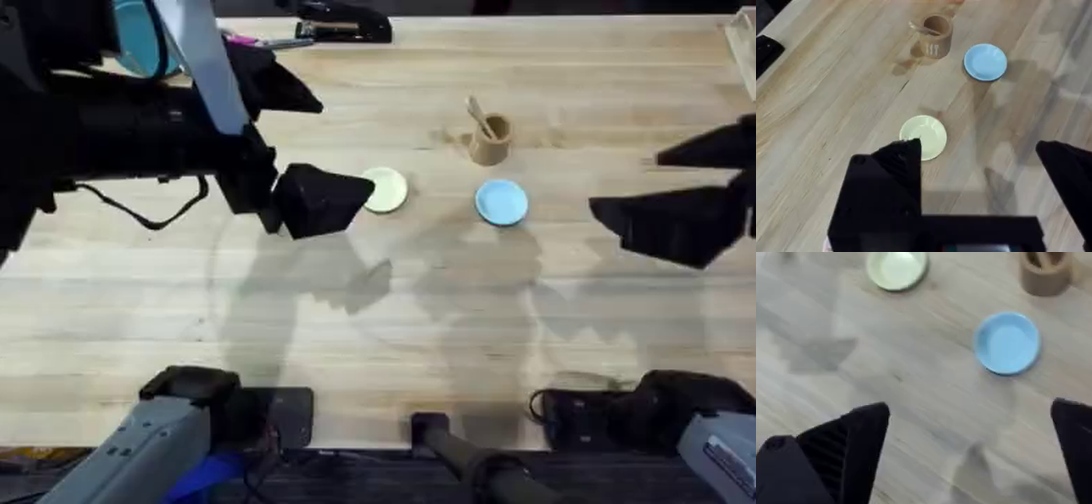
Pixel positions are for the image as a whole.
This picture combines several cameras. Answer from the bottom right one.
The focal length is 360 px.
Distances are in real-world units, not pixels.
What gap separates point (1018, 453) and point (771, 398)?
32.4 centimetres

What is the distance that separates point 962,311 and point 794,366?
234mm

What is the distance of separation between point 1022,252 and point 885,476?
30.5 cm

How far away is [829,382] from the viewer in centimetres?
48.0

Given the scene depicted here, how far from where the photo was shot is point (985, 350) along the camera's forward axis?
0.432m

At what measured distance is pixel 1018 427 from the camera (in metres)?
0.409

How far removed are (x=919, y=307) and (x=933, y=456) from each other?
0.626ft

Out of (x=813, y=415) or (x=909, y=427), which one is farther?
(x=813, y=415)

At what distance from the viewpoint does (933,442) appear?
43.1 cm

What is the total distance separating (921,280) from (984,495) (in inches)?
11.12

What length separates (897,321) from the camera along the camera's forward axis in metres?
0.475

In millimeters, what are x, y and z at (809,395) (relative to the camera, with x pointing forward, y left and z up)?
(483, 146, -23)

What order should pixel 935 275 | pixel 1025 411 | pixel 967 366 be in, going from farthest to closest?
pixel 935 275 → pixel 967 366 → pixel 1025 411

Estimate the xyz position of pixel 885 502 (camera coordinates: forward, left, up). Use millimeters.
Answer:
(431, 45, -147)

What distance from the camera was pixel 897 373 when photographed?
460mm

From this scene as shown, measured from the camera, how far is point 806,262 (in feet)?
1.736

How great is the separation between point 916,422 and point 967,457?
0.075 m

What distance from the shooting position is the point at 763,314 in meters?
0.528

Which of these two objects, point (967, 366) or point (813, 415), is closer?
point (967, 366)

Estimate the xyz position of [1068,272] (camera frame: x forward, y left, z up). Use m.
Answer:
(0.392, -0.164, 0.120)

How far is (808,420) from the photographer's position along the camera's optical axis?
476 mm

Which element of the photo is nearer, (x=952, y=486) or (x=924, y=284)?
(x=952, y=486)

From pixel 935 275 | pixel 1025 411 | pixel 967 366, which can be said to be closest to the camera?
pixel 1025 411
